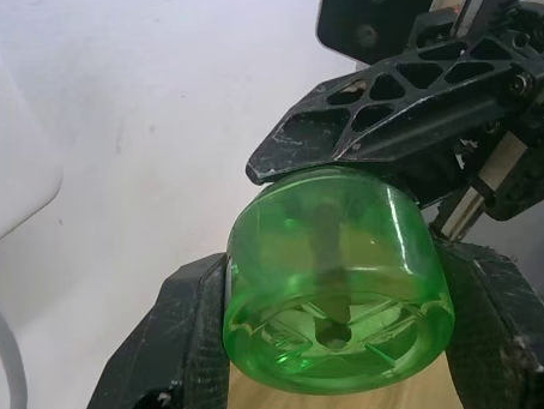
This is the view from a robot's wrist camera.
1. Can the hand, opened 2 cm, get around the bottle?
no
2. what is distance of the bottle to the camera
8.1 cm
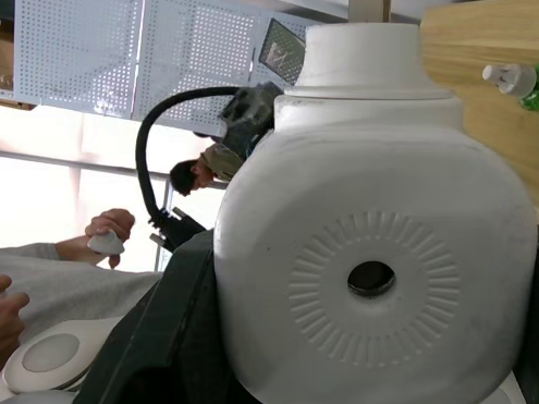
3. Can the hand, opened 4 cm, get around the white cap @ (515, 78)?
yes
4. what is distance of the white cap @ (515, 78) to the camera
35.6 cm
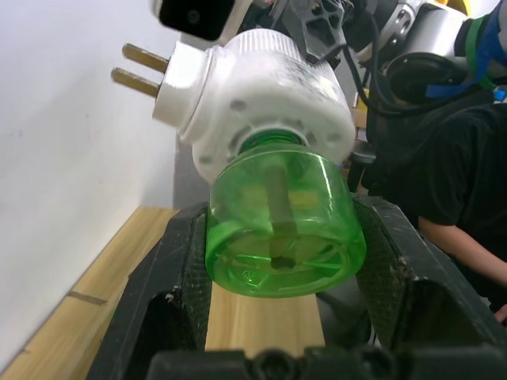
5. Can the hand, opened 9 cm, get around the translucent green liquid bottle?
yes
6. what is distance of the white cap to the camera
10.2 cm
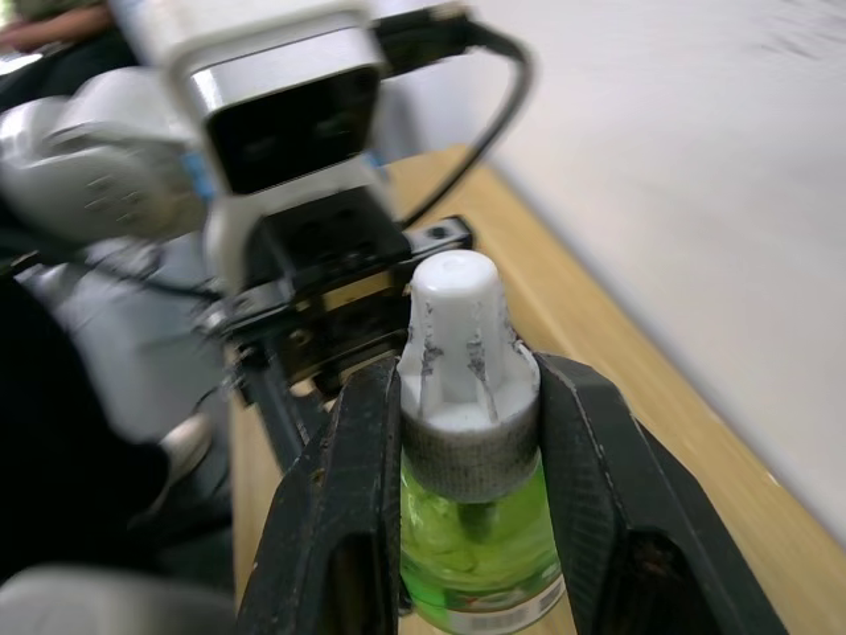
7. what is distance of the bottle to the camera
9.8 cm
